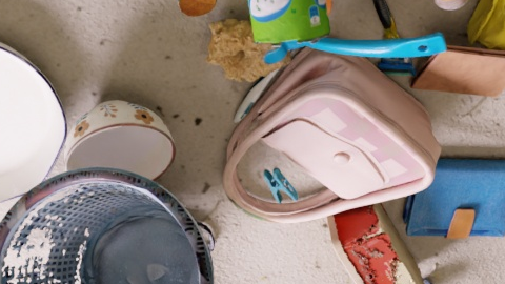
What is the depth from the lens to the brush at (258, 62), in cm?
94.6
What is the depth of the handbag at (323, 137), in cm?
107.3
